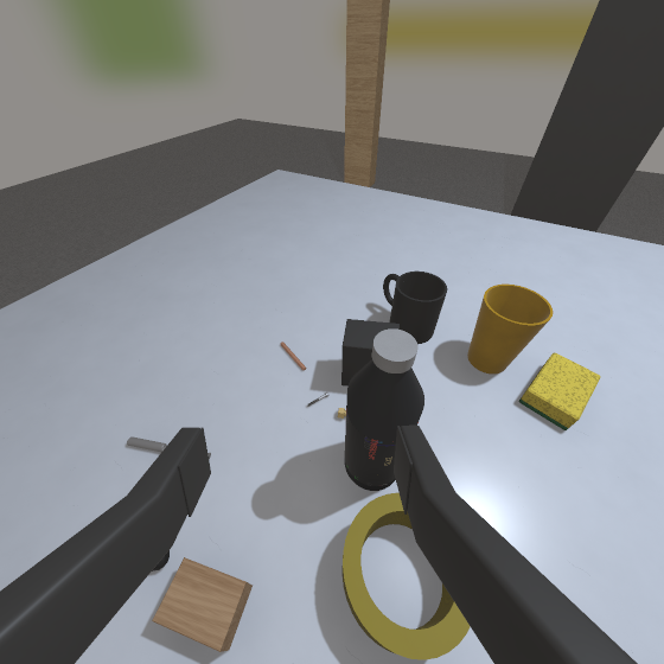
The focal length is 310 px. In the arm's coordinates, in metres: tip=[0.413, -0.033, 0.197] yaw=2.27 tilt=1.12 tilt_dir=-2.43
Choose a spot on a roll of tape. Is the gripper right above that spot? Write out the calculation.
Roll of tape: at (369, 613)
Going straight down, the gripper lands at: (323, 561)
Error right in the image ≈ 0.036 m
Error up in the image ≈ -0.038 m
Image right, in the arm's axes = (cos(yaw), sin(yaw)) = (cos(2.27), sin(2.27)) = (-0.644, 0.765)
Image up, in the arm's axes = (-sin(yaw), cos(yaw)) = (-0.765, -0.644)
Move = error right * image right + error up * image up = 0.036 * (-0.644, 0.765) + (-0.038) * (-0.765, -0.644) = (0.006, 0.052) m
New position = tip + move = (0.413, -0.033) + (0.006, 0.052) = (0.419, 0.019) m
Distance to move = sqrt(0.006^2 + 0.052^2) = 0.052 m
Lined up (within 0.02 m)? 0.052 >= 0.02, so no
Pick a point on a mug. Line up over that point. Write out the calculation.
Mug: at (413, 310)
Going straight down, the gripper lands at: (323, 561)
Error right in the image ≈ 0.126 m
Error up in the image ≈ 0.274 m
Image right, in the arm's axes = (cos(yaw), sin(yaw)) = (cos(2.27), sin(2.27)) = (-0.644, 0.765)
Image up, in the arm's axes = (-sin(yaw), cos(yaw)) = (-0.765, -0.644)
Move = error right * image right + error up * image up = 0.126 * (-0.644, 0.765) + 0.274 * (-0.765, -0.644) = (-0.291, -0.080) m
New position = tip + move = (0.413, -0.033) + (-0.291, -0.080) = (0.122, -0.113) m
Distance to move = sqrt((-0.291)^2 + (-0.080)^2) = 0.302 m
Lined up to begin with (within 0.02 m)? 0.302 >= 0.02, so no
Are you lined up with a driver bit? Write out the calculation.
Driver bit: at (293, 356)
Going straight down, the gripper lands at: (323, 561)
Error right in the image ≈ -0.047 m
Error up in the image ≈ 0.246 m
Image right, in the arm's axes = (cos(yaw), sin(yaw)) = (cos(2.27), sin(2.27)) = (-0.644, 0.765)
Image up, in the arm's axes = (-sin(yaw), cos(yaw)) = (-0.765, -0.644)
Move = error right * image right + error up * image up = -0.047 * (-0.644, 0.765) + 0.246 * (-0.765, -0.644) = (-0.158, -0.194) m
New position = tip + move = (0.413, -0.033) + (-0.158, -0.194) = (0.255, -0.227) m
Distance to move = sqrt((-0.158)^2 + (-0.194)^2) = 0.250 m
Lined up (within 0.02 m)? 0.250 >= 0.02, so no
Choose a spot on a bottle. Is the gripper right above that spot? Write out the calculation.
Bottle: at (381, 409)
Going straight down, the gripper lands at: (323, 561)
Error right in the image ≈ 0.047 m
Error up in the image ≈ 0.069 m
Image right, in the arm's axes = (cos(yaw), sin(yaw)) = (cos(2.27), sin(2.27)) = (-0.644, 0.765)
Image up, in the arm's axes = (-sin(yaw), cos(yaw)) = (-0.765, -0.644)
Move = error right * image right + error up * image up = 0.047 * (-0.644, 0.765) + 0.069 * (-0.765, -0.644) = (-0.083, -0.008) m
New position = tip + move = (0.413, -0.033) + (-0.083, -0.008) = (0.330, -0.041) m
Distance to move = sqrt((-0.083)^2 + (-0.008)^2) = 0.083 m
Lined up (within 0.02 m)? 0.083 >= 0.02, so no
